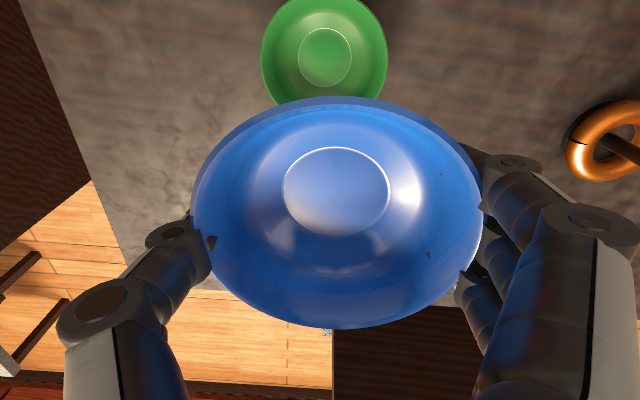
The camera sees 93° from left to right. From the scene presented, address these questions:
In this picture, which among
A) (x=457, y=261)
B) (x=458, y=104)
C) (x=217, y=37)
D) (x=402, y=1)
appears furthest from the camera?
(x=458, y=104)

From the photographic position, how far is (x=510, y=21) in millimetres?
374

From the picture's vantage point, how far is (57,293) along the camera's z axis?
189.9 cm

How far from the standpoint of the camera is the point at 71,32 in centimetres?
39.5

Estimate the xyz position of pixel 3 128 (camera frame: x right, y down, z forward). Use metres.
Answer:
(-0.597, -0.135, 0.574)

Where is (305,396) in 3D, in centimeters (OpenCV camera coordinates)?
(-11.7, 158.5, 245.2)

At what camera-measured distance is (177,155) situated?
0.491m

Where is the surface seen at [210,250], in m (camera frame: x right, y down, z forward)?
(-0.044, 0.020, 0.123)

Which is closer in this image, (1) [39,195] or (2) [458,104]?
(2) [458,104]

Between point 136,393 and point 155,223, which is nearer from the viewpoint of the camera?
point 136,393

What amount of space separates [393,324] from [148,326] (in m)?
0.831

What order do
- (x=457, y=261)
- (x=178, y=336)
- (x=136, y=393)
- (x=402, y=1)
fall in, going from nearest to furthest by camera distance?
1. (x=136, y=393)
2. (x=457, y=261)
3. (x=402, y=1)
4. (x=178, y=336)

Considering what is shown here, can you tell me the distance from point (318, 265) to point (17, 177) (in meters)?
0.756

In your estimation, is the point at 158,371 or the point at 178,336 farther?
the point at 178,336

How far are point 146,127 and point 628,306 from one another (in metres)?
0.538

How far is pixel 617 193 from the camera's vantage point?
50.7 centimetres

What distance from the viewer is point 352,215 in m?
0.150

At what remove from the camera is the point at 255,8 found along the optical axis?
0.374 metres

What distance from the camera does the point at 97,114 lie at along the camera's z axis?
0.456m

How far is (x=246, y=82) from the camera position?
424 millimetres

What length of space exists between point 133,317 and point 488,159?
11.6 centimetres

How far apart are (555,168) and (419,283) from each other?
48.7 cm

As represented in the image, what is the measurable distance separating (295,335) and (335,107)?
221.8cm
